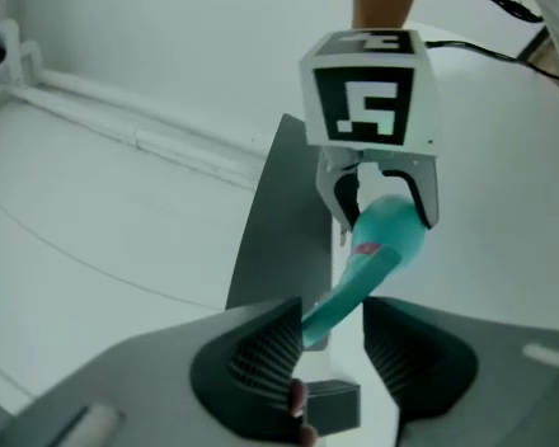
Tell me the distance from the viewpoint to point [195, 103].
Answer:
31.2 inches
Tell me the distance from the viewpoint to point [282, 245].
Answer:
18.0 inches
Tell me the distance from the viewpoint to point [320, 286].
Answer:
17.4 inches
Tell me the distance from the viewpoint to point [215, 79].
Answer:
27.5 inches
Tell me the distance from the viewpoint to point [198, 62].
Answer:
25.6 inches
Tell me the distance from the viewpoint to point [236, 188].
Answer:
32.5 inches
